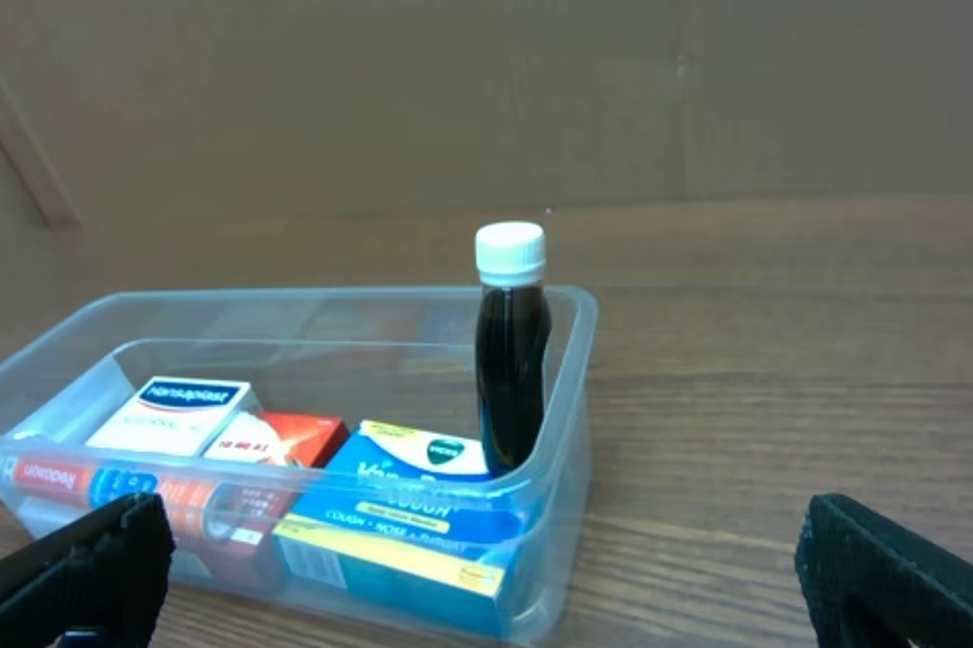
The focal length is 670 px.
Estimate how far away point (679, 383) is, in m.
0.393
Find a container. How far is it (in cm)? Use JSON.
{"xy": [354, 354], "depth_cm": 38.1}
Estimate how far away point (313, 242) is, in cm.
70.0
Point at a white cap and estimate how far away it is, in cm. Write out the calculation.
Location: (510, 242)
Edges: (477, 253), (544, 253)
Size in the image = 544 − 477 = 67 px
Actual size ≈ 2.9 cm
Depth = focal length × actual size ÷ size in the image = 670 × 2.9 ÷ 67 = 29.0 cm
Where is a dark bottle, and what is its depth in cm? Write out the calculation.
Location: (514, 324)
Edges: (477, 349), (544, 349)
Size in the image = 544 − 477 = 67 px
Actual size ≈ 2.9 cm
Depth = focal length × actual size ÷ size in the image = 670 × 2.9 ÷ 67 = 29.0 cm
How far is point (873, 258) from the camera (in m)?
0.468
